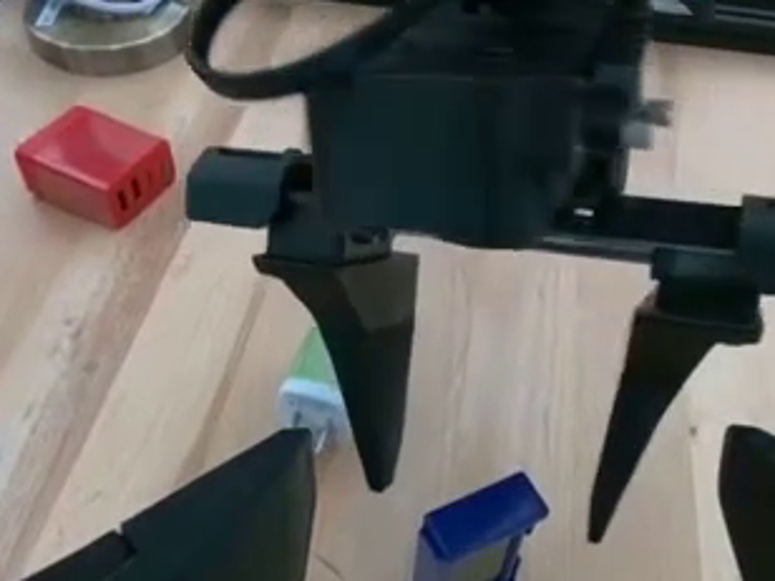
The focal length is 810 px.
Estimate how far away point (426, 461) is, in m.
0.31
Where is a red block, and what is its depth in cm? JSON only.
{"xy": [94, 164], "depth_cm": 37.5}
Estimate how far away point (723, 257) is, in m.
0.19
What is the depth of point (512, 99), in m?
0.14
